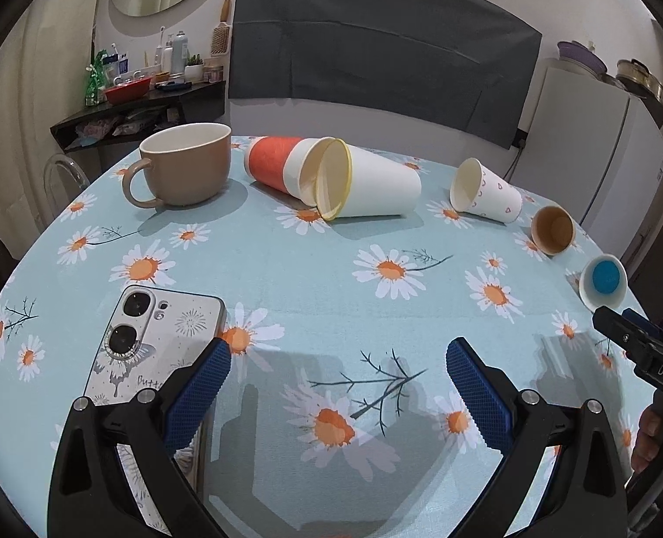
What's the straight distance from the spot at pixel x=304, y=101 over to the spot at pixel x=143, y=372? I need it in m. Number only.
0.959
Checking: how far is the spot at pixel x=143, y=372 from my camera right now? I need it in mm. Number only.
110
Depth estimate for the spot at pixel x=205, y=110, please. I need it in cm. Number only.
67.5
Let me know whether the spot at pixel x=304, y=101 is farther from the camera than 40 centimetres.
Yes.
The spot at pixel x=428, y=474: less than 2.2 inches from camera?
No.
